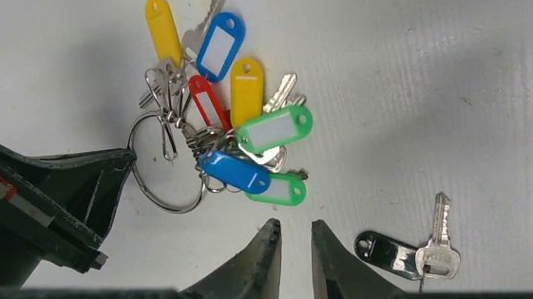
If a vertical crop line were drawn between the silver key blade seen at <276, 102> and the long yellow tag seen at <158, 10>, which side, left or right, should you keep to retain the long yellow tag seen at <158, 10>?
left
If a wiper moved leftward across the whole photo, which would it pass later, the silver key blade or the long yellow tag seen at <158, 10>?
the long yellow tag
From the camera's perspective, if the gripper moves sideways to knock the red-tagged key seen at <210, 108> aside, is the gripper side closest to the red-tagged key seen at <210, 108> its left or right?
left
